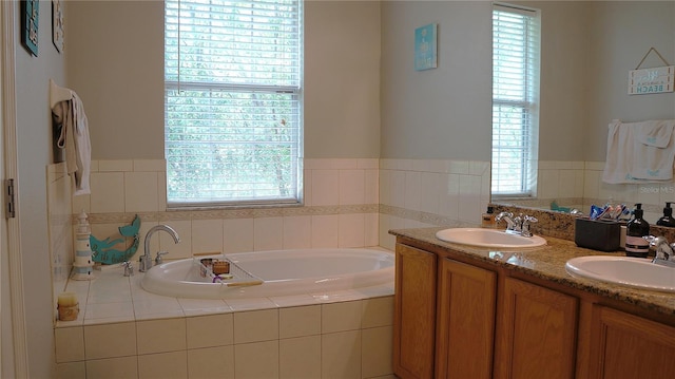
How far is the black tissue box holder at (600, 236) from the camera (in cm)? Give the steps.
Opposite edges: (574, 232), (620, 237)
True size ≈ 18.0 cm
Size in pixels = √((620 − 574)² + (237 − 232)²) = 46 px
Focal length ≈ 570 px
Depth = focal length × true size ÷ size in pixels = 570 × 18.0 ÷ 46 = 223.0 cm
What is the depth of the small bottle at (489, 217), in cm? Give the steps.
Opposite edges: (489, 205), (489, 227)
True size ≈ 11.3 cm
Size in pixels = 227 − 205 = 22 px
Depth = focal length × true size ÷ size in pixels = 570 × 11.3 ÷ 22 = 292.8 cm
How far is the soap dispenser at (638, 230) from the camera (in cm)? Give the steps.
Opposite edges: (639, 203), (636, 257)
True size ≈ 19.6 cm
Size in pixels = √((639 − 636)² + (257 − 203)²) = 54 px
Depth = focal length × true size ÷ size in pixels = 570 × 19.6 ÷ 54 = 206.9 cm
